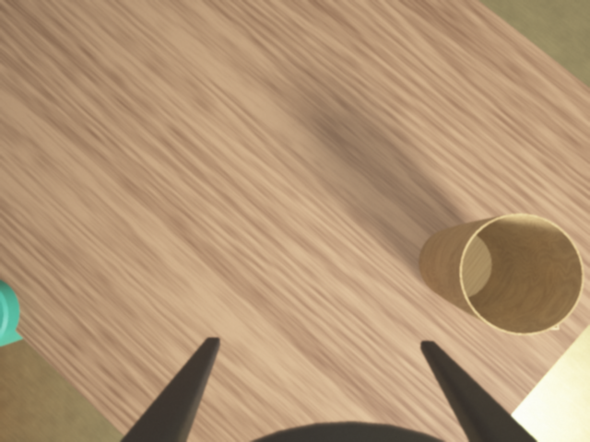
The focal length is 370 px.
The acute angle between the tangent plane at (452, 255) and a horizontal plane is 89 deg.
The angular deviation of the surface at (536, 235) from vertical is 2 deg.
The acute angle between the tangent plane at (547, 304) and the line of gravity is 2 deg.
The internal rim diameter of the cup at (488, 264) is 3.7 inches.
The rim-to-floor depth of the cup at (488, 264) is 5.3 inches.
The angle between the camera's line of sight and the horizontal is 86 deg.
